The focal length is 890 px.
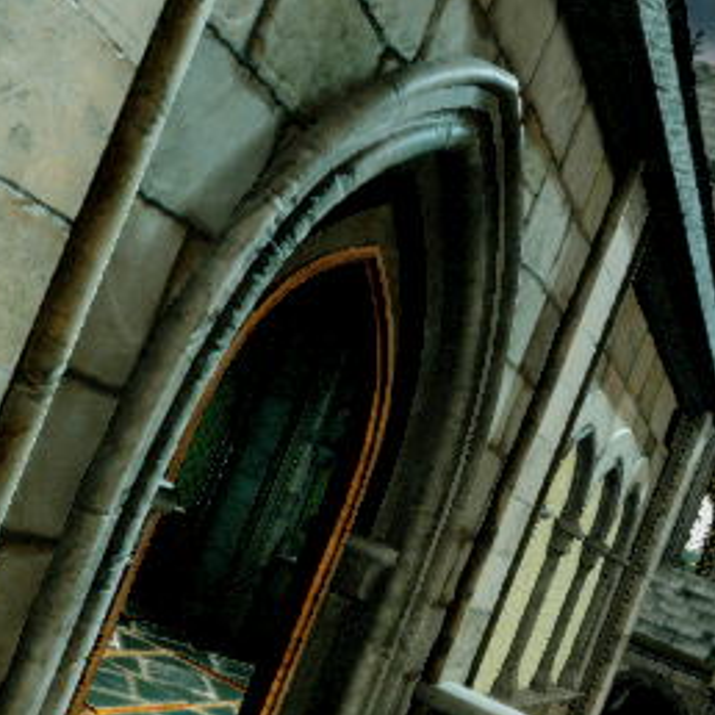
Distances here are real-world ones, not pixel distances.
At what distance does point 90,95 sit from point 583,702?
285 inches

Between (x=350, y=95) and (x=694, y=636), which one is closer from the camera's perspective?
(x=350, y=95)

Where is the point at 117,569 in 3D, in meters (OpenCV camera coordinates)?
(-0.55, 0.51, 2.12)

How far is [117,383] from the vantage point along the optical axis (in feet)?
6.49

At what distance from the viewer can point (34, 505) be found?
1.86 metres

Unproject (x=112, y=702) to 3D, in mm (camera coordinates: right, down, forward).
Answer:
(-1788, 2565, 6528)

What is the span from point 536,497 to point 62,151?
3208 millimetres

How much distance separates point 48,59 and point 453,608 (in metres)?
2.90

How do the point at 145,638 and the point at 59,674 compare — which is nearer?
the point at 59,674

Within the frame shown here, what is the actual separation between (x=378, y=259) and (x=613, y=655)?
5.89m

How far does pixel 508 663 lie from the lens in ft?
18.3

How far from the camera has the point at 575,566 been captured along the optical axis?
6.54 meters

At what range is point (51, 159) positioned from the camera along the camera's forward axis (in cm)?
169

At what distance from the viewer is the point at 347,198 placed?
278 centimetres

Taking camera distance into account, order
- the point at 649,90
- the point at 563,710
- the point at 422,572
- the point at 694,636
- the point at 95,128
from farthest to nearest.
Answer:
the point at 694,636, the point at 563,710, the point at 649,90, the point at 422,572, the point at 95,128

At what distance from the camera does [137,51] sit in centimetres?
178

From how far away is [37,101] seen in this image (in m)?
1.64

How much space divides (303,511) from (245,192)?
799 centimetres

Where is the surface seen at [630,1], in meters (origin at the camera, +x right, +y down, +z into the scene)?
(0.99, -1.23, 3.33)

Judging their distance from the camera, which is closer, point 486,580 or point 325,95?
point 325,95

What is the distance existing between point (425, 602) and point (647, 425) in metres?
3.78

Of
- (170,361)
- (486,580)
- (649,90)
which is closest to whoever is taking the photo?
(170,361)

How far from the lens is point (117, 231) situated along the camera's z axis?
1.79 meters
